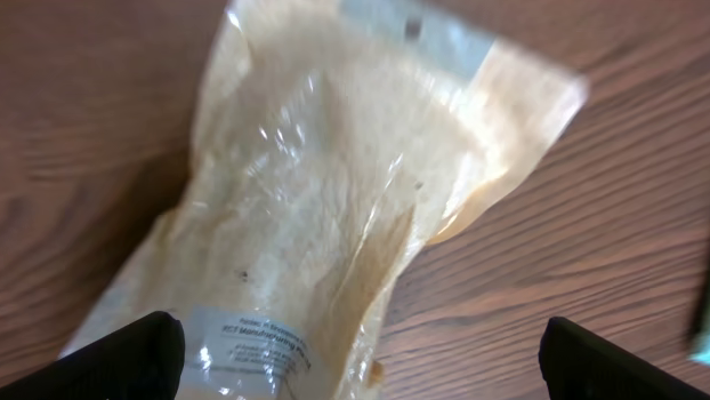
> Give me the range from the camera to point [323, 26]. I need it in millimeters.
About 164 millimetres
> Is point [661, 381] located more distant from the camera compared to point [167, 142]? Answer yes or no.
No
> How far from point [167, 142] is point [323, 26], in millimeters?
About 91 millimetres
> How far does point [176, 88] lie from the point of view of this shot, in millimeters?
About 174 millimetres
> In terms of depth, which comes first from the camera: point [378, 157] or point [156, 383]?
Point [156, 383]
